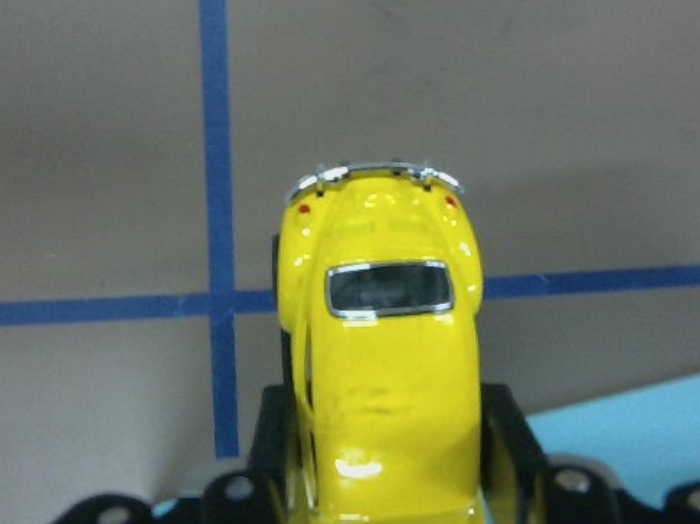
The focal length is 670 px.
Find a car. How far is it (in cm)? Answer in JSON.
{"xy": [379, 279], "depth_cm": 14.6}
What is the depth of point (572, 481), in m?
0.109
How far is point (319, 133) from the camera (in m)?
0.263
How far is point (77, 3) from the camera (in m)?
0.245
